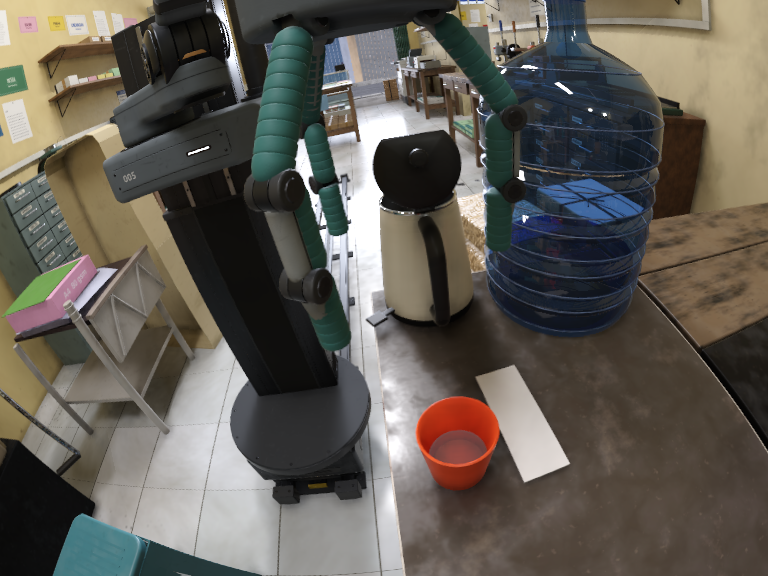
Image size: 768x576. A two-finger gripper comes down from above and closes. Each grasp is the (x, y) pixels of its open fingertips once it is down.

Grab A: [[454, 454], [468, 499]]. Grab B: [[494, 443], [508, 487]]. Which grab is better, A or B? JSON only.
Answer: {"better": "A", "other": "finger_hits_object"}

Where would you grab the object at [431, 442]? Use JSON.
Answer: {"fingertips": [[419, 464], [496, 461]]}

